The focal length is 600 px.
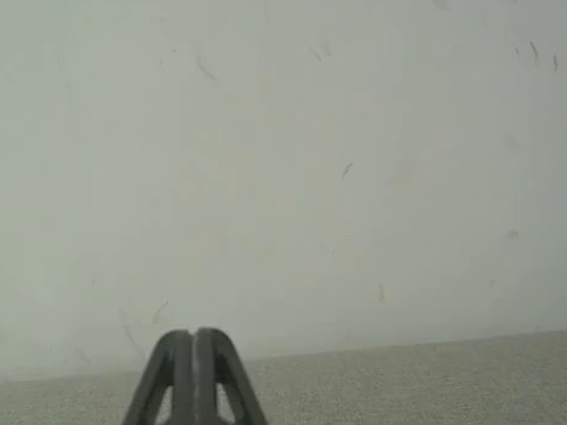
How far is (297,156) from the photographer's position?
1.838 feet

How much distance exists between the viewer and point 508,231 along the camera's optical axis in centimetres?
59.5

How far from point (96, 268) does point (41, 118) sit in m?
0.156

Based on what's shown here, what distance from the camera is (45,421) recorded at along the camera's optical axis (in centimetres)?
40.8

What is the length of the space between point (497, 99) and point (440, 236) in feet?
0.437

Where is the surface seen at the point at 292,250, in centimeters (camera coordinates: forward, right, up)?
(59.0, 0.8, -3.8)

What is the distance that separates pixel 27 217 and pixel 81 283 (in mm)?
86

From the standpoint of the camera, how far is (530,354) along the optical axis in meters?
0.446

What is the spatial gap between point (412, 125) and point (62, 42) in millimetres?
318

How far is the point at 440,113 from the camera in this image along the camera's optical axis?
55.5cm

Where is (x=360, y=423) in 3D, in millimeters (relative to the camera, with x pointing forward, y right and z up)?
(369, 48, -132)

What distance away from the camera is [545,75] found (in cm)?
55.0

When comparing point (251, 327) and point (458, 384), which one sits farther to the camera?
point (251, 327)

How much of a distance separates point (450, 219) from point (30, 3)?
0.426 m

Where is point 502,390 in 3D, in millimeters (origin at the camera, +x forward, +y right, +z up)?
(398, 142, -117)

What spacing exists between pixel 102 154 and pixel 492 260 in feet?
1.277

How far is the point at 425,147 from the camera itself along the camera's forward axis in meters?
0.564

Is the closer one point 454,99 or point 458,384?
point 458,384

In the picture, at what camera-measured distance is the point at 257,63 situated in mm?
532

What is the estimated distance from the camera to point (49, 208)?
56.0 cm
